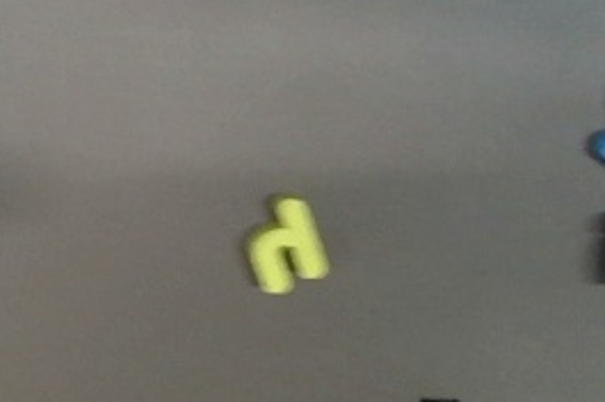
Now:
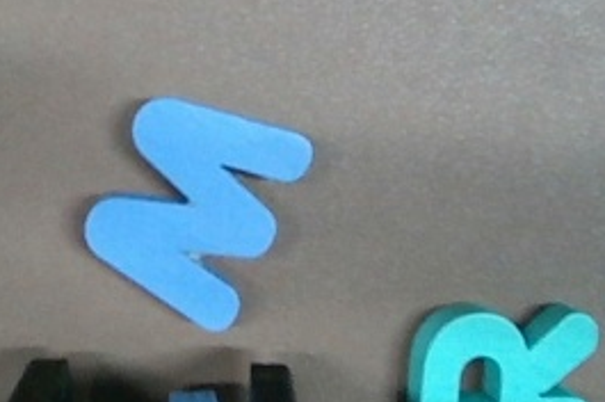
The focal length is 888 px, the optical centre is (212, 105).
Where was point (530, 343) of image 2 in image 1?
out of view
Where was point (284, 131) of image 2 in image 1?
out of view
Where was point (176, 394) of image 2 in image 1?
out of view
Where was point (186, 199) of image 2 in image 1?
out of view
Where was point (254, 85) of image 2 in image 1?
out of view
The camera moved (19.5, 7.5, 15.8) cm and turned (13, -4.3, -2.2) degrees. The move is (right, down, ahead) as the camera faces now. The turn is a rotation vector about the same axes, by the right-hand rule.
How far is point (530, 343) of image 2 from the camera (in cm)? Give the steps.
Same point in image 1: out of view, so can't triangulate
Depth by eye ≈ 16.4 cm
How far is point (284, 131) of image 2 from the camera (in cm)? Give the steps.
Same point in image 1: out of view, so can't triangulate
Depth by eye ≈ 15.7 cm
